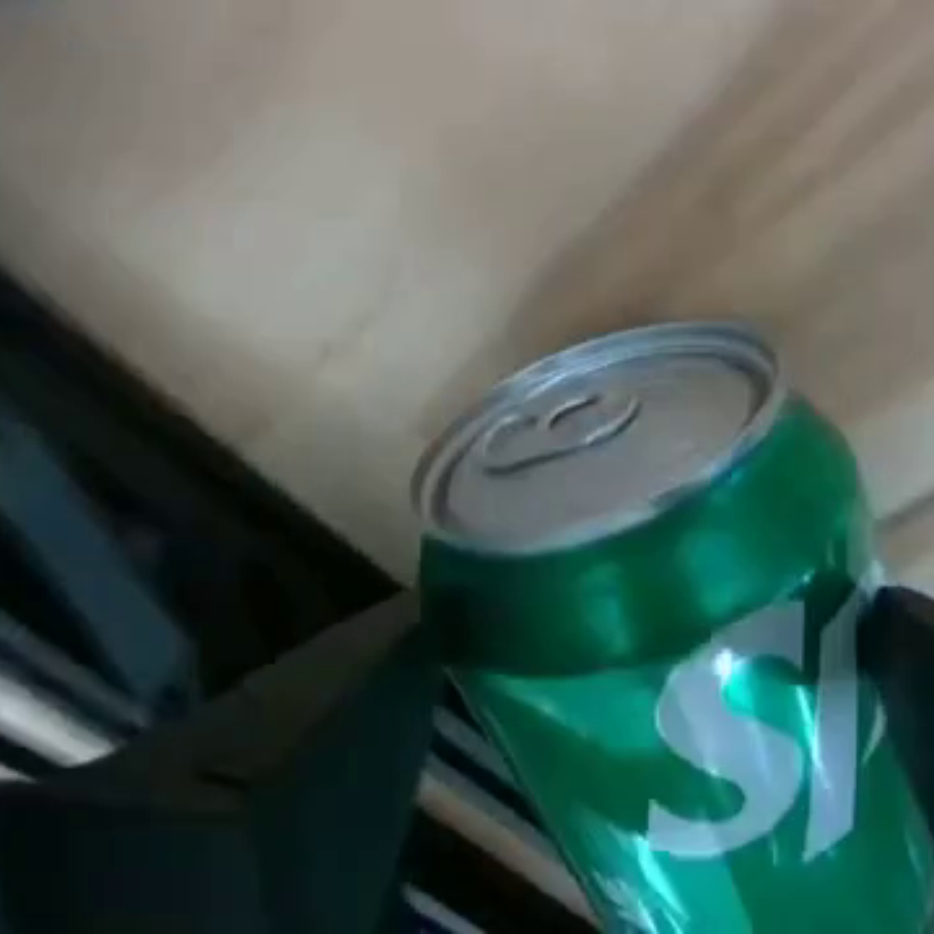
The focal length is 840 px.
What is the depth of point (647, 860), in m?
0.10
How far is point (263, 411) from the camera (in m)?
0.16
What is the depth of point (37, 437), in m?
0.14
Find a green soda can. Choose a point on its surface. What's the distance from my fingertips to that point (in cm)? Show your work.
Where the fingertips would meet: pixel (651, 621), depth ~ 11.0 cm
Green soda can: pixel (649, 561), depth ~ 9.3 cm
Ahead = object depth - fingertip depth = 9.3 - 11.0 = -1.7 cm
Right of the fingertips ~ -0.2 cm
Down from the fingertips ~ -0.9 cm
Straight-line distance = sqrt(ahead**2 + right**2 + down**2) = sqrt((-1.7)**2 + (-0.2)**2 + (-0.9)**2) = 1.9 cm
